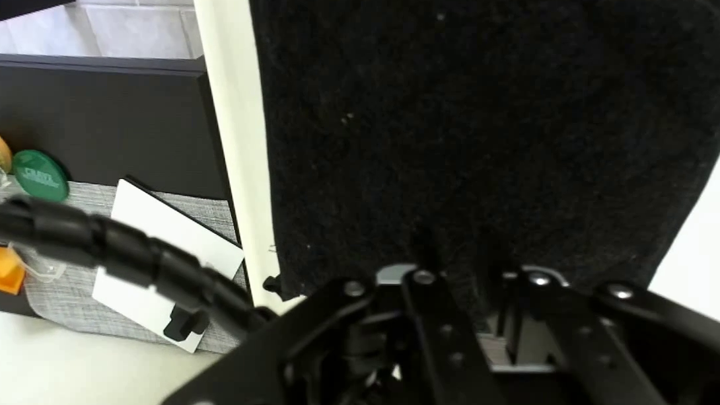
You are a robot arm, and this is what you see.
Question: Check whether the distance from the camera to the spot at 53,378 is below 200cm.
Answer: yes

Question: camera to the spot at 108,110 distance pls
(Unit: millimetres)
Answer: ~612mm

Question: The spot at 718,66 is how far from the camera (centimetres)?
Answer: ~12.3cm

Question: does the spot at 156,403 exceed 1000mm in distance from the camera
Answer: no

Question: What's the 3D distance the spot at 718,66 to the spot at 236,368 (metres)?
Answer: ~0.136m

